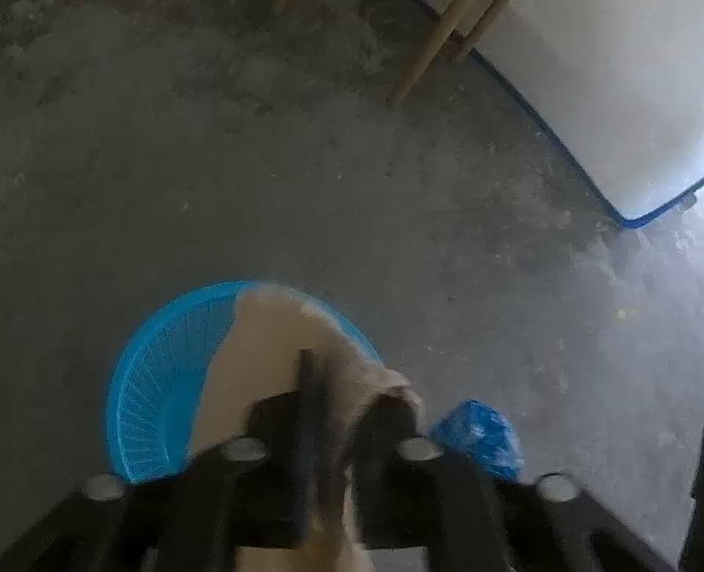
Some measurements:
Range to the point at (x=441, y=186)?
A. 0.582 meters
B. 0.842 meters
B. 0.842 meters
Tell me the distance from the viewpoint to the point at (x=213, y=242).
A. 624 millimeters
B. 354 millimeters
A. 624 millimeters
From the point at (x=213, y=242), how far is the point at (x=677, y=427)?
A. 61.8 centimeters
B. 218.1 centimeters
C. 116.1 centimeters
C. 116.1 centimeters
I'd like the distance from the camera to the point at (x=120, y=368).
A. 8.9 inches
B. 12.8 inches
B. 12.8 inches
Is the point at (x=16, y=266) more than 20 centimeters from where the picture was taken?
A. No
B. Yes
B. Yes
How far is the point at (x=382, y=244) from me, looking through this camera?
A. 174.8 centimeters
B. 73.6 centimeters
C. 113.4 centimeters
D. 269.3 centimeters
B. 73.6 centimeters
